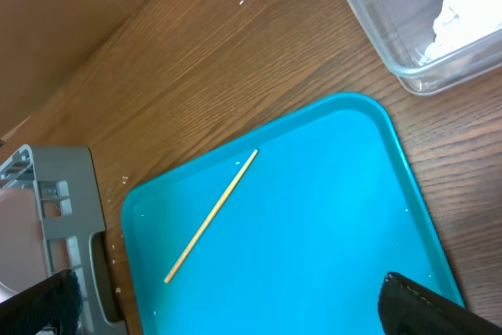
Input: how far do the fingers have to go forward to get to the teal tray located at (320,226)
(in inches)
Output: 8.4 inches
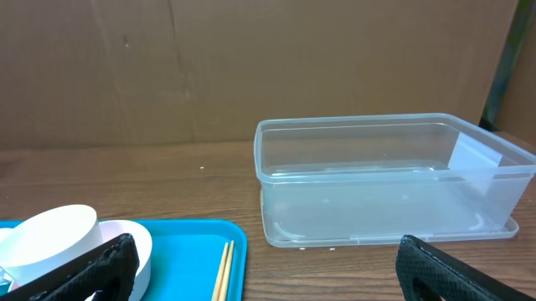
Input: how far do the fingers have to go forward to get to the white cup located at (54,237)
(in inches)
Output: 4.5 inches
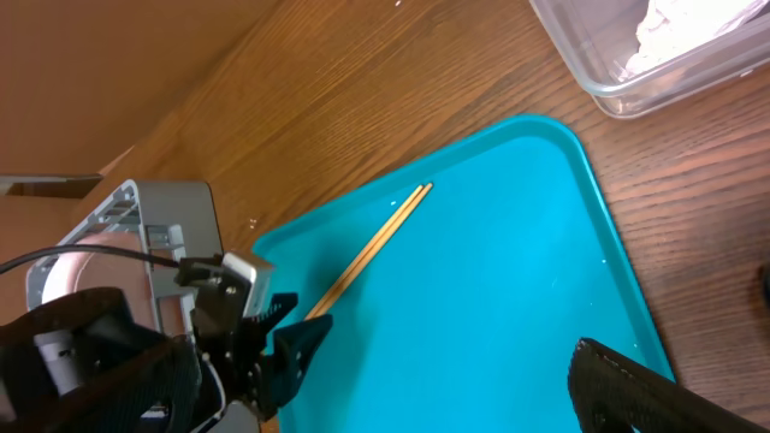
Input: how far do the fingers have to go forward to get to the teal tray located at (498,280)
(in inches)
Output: 8.4 inches
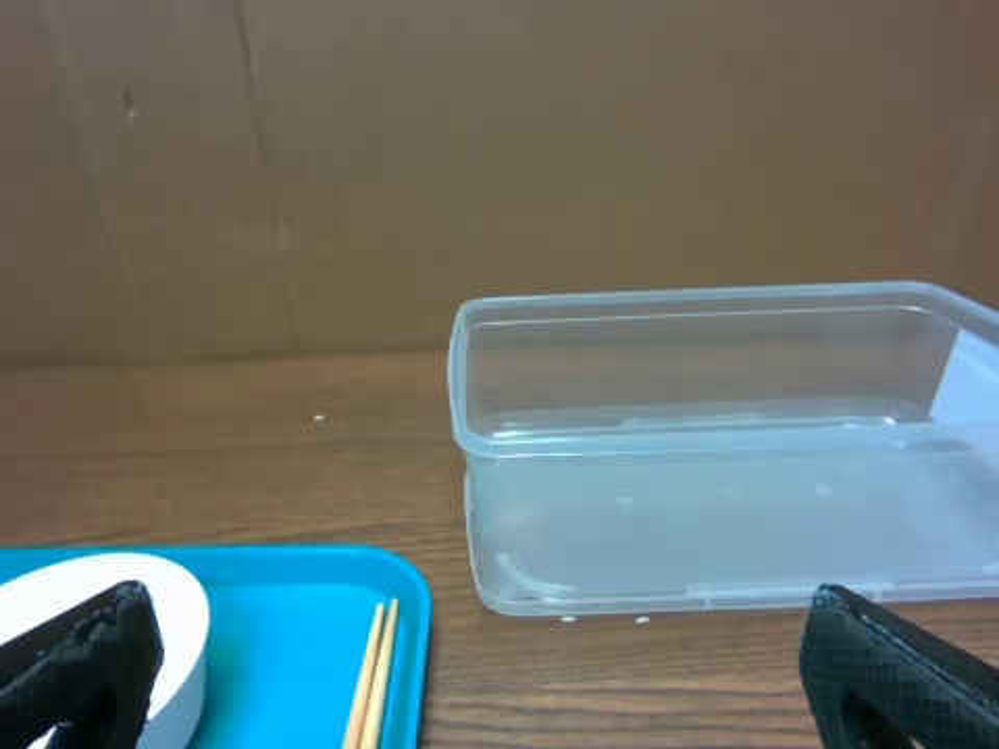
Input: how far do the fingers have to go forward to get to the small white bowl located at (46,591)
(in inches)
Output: 6.1 inches
